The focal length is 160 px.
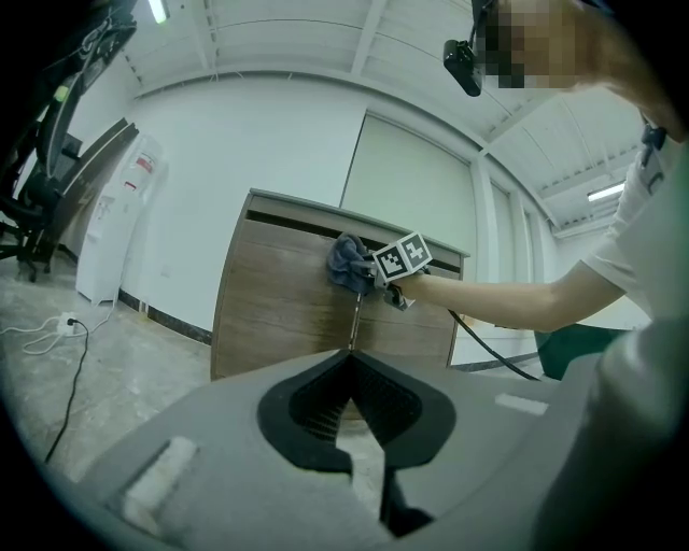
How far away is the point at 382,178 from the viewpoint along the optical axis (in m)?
1.31

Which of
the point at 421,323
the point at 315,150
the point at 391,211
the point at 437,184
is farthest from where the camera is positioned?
the point at 437,184

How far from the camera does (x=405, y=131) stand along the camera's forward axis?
1.45 meters

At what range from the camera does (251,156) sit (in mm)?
939

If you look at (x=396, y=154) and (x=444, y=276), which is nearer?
(x=444, y=276)

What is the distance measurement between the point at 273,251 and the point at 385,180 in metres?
1.31

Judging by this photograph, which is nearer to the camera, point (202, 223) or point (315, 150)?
point (202, 223)

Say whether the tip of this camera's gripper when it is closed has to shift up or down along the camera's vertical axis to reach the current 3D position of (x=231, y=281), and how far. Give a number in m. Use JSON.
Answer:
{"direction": "up", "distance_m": 0.027}

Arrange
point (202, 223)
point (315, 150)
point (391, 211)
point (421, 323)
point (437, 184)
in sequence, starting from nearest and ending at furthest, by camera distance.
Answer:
point (421, 323)
point (202, 223)
point (315, 150)
point (391, 211)
point (437, 184)

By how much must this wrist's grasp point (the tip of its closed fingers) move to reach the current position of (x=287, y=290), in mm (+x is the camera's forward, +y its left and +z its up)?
(298, 161, 5)

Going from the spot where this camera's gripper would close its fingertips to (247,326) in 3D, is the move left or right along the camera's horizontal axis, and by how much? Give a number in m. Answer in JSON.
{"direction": "left", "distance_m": 0.267}

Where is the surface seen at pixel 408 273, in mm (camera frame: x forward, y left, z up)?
(275, -110, -4)

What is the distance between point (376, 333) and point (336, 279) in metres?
0.19

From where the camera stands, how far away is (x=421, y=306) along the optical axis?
482mm

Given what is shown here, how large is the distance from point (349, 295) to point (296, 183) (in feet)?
3.09

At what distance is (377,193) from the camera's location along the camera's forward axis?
128.2 cm

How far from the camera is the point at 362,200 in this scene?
1246mm

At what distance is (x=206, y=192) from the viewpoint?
2.769ft

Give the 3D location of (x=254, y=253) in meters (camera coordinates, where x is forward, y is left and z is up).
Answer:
(0.395, 0.244, 0.048)

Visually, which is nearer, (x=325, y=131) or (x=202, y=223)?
(x=202, y=223)

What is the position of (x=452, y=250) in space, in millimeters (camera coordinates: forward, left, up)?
(524, -384, 77)

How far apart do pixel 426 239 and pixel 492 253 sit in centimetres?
148.1

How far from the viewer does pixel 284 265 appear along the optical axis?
412 mm

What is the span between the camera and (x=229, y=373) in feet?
1.13

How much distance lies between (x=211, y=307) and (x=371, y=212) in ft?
4.30

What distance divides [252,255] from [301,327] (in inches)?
9.14

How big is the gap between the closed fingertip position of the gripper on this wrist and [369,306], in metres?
0.35
